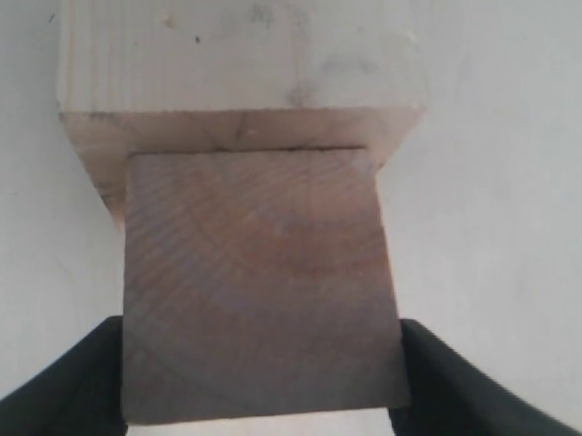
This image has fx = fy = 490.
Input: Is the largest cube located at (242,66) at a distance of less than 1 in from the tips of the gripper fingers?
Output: No.
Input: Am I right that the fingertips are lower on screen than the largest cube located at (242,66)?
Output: Yes.
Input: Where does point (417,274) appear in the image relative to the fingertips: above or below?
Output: Above.
